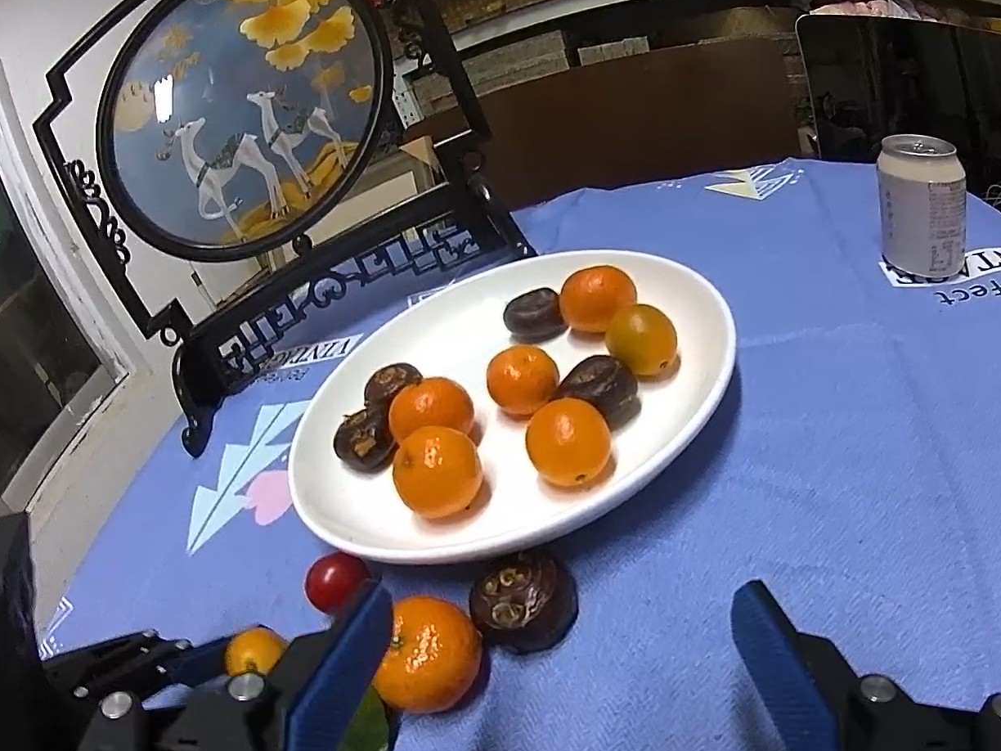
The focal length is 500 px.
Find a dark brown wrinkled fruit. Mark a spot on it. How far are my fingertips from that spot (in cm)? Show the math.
Where the fingertips would meet: at (564, 588), depth: about 12.9 cm
Dark brown wrinkled fruit: at (526, 596), depth: about 17.3 cm
Ahead = object depth - fingertip depth = 17.3 - 12.9 = 4.4 cm
Right of the fingertips: about -1.3 cm
Down from the fingertips: about 1.6 cm
Total distance = sqrt(ahead^2 + right^2 + down^2) = sqrt(4.4^2 + (-1.3)^2 + 1.6^2) = 4.9 cm
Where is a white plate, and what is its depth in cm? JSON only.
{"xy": [453, 330], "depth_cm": 35.2}
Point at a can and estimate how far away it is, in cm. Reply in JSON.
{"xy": [921, 176], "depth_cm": 21.1}
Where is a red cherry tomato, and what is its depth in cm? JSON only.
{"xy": [330, 582], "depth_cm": 20.1}
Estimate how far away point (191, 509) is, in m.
0.330
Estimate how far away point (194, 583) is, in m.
0.266
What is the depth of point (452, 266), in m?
0.461
